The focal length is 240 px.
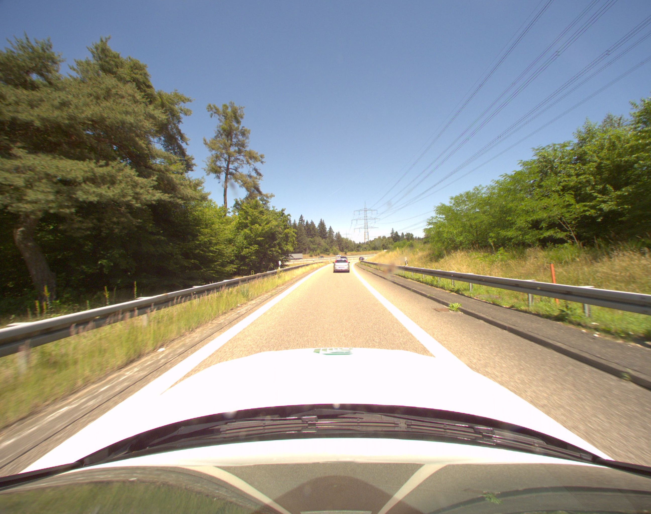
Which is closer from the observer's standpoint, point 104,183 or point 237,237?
point 104,183

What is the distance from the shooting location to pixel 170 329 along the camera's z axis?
14.9ft

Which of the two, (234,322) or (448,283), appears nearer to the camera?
(234,322)

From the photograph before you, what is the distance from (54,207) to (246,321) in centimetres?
568

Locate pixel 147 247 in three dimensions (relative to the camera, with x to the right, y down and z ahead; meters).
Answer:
(-7.76, -0.32, 10.37)

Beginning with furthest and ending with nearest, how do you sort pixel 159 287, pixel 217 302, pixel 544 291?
pixel 159 287 > pixel 217 302 > pixel 544 291

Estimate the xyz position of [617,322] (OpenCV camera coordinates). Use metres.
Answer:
(4.95, 1.14, 4.19)

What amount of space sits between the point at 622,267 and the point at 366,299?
25.5ft

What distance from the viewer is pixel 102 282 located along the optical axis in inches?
424

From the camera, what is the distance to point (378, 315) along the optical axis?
6.38m

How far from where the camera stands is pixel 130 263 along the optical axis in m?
10.4

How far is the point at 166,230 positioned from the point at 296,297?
27.1 ft

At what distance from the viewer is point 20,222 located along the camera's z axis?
25.3 feet

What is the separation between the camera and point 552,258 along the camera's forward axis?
994 centimetres

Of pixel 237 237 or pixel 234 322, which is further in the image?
pixel 237 237

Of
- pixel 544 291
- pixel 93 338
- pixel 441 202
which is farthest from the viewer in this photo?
pixel 441 202

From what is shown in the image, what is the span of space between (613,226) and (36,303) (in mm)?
22876

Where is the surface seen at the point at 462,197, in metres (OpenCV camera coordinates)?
(11.26, -4.89, 20.75)

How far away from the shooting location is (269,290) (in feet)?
37.3

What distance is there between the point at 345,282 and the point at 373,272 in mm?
9382

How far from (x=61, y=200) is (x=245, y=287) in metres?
5.57

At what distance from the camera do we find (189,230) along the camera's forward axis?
42.2ft

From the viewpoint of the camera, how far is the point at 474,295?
27.1 ft
